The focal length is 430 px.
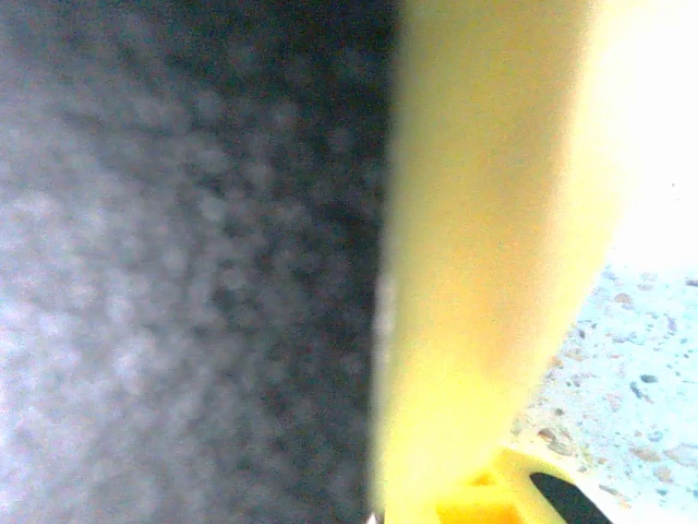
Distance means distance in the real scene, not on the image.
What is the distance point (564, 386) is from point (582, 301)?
17 millimetres

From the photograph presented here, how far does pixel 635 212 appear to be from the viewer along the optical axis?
6.7 cm

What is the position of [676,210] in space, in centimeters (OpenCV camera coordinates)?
(4.9, -0.9, 6.4)

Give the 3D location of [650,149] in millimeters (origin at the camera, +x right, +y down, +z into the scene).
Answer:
(46, -18, 64)

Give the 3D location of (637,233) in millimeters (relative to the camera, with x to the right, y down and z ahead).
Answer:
(46, -5, 68)

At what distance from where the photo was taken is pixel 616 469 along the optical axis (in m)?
0.077

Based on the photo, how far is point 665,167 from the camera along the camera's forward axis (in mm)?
64

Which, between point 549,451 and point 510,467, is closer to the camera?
point 510,467

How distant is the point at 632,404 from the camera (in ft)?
0.240

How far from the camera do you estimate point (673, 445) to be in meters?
0.070

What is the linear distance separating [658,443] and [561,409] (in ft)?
0.050

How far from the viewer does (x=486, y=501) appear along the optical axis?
0.185ft

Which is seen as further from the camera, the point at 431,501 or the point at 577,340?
the point at 577,340

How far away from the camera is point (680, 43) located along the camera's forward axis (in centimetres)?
5.9

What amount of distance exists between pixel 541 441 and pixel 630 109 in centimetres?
6.2

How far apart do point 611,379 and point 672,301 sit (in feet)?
0.056

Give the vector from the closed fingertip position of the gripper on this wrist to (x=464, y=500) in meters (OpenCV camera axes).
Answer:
(0.014, -0.003, -0.037)

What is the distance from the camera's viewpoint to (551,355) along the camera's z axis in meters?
0.080

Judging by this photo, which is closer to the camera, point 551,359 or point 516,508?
point 516,508

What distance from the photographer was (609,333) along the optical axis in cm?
7.3

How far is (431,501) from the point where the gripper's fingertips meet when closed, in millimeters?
38
